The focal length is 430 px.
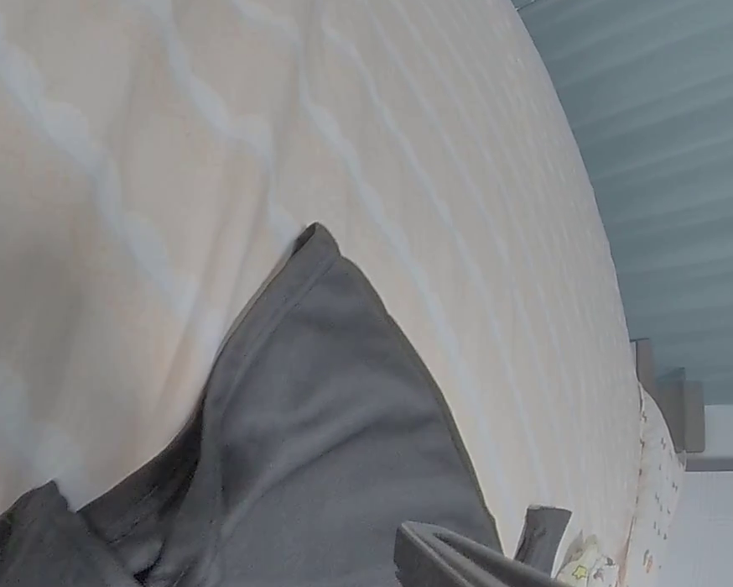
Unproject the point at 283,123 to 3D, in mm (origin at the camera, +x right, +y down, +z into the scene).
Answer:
(-38, -89, 220)

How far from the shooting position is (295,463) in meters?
0.18

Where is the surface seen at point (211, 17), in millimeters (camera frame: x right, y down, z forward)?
(-68, -144, 195)

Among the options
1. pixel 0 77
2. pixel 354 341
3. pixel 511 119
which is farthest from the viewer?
pixel 511 119

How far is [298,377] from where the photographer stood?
18.9 centimetres

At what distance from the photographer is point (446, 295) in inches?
12.95

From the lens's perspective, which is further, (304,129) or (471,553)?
(304,129)

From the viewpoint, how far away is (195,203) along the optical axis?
0.17 m

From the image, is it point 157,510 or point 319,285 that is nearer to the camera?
point 157,510

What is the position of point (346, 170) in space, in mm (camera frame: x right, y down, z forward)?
(-9, -72, 259)

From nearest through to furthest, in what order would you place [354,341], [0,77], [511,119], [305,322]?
[0,77] < [305,322] < [354,341] < [511,119]

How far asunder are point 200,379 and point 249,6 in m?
0.21

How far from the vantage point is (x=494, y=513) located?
37.0cm

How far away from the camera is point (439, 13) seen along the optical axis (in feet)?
1.60

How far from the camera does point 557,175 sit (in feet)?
2.59

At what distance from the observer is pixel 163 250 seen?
15.2cm

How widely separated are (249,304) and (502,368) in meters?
0.29

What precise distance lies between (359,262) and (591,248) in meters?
0.87

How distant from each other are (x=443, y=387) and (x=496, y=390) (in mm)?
101

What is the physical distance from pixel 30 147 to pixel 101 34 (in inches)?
2.60

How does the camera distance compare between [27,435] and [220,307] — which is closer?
[27,435]

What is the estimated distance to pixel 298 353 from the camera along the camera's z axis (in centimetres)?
19.1

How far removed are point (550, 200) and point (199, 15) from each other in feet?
2.02
